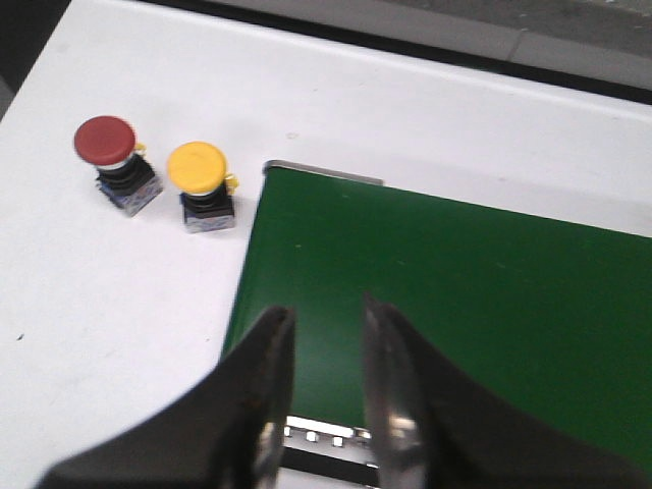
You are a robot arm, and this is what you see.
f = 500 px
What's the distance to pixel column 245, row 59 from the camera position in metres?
Approx. 0.459 m.
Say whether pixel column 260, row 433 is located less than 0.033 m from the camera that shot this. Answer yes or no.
No.
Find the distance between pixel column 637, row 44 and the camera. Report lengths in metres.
Approx. 0.425 m.
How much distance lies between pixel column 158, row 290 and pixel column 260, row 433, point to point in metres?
Approx. 0.301 m.
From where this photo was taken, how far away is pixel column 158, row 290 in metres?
Approx. 0.360 m.
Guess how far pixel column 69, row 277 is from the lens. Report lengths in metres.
Approx. 0.359 m.
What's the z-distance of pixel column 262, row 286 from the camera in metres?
Approx. 0.296 m.
